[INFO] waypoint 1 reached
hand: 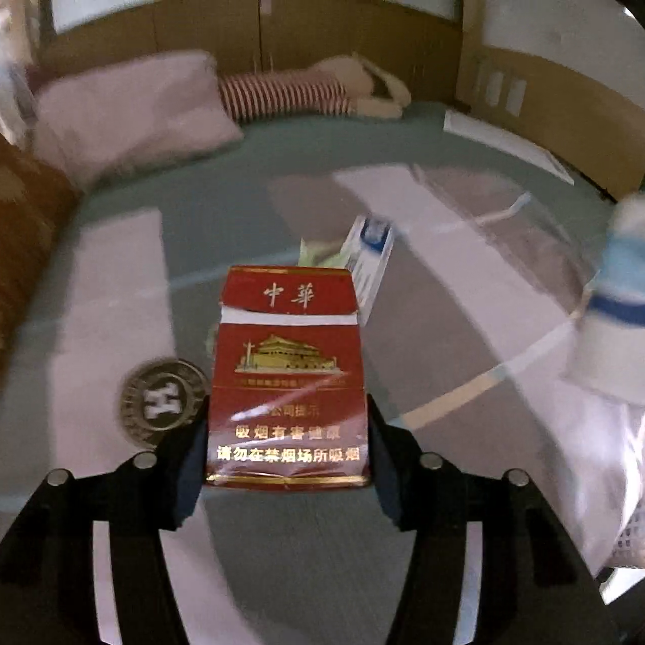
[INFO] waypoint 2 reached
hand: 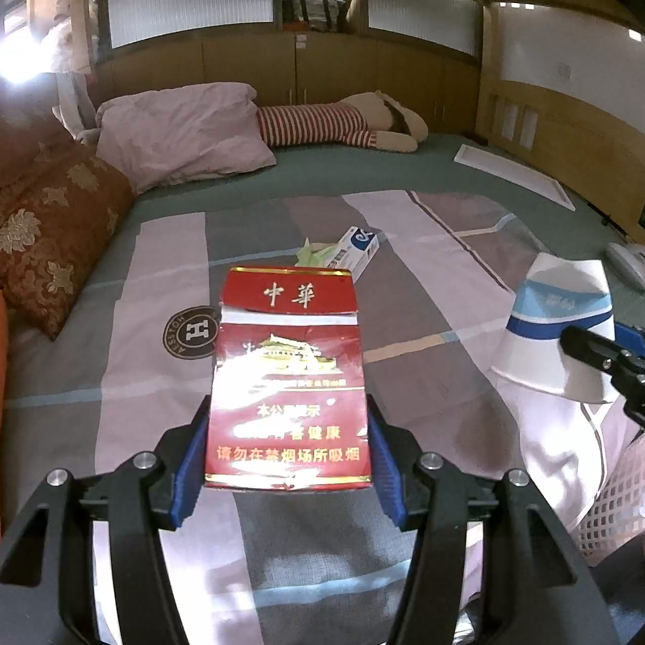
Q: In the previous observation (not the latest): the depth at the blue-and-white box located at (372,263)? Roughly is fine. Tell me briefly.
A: Depth: 29 centimeters.
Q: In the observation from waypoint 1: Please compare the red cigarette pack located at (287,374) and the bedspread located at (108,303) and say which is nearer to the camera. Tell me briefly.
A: The red cigarette pack is closer to the camera.
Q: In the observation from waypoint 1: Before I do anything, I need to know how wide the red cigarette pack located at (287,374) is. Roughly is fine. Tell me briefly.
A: Around 6 centimeters, I'd say.
